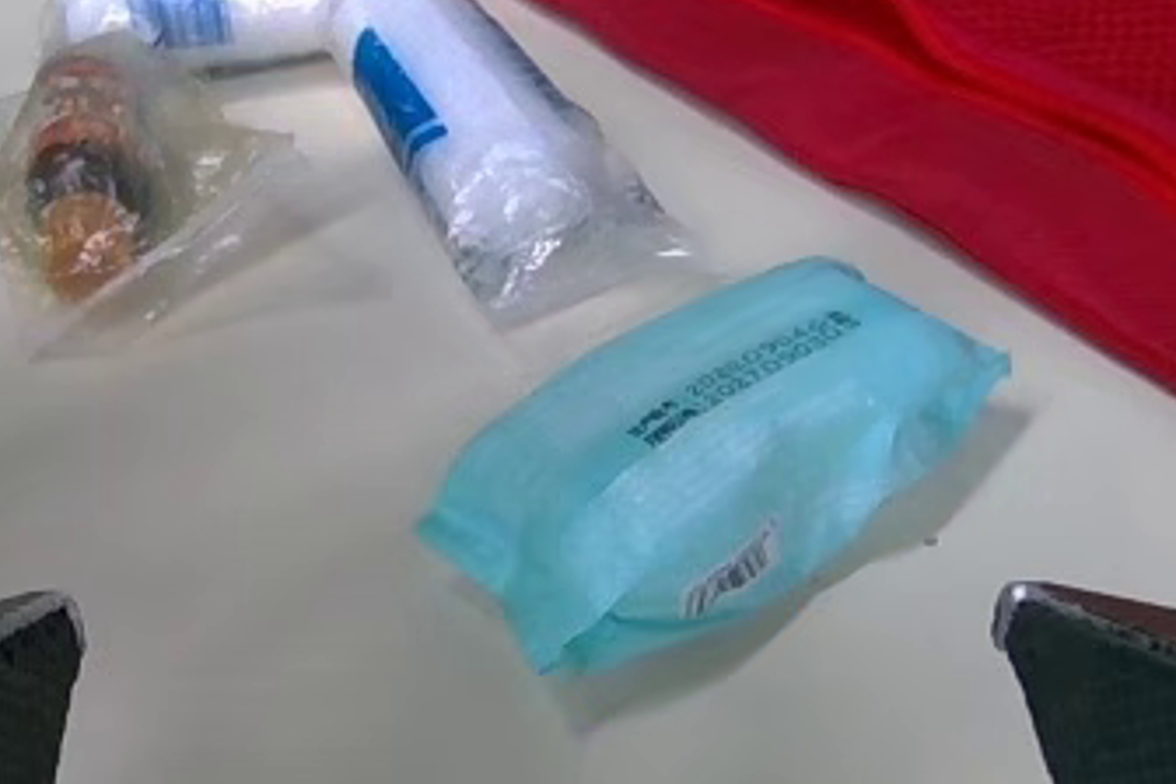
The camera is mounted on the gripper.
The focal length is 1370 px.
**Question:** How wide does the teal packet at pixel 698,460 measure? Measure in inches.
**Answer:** 2 inches.

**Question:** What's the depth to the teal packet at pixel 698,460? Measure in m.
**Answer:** 0.21 metres.

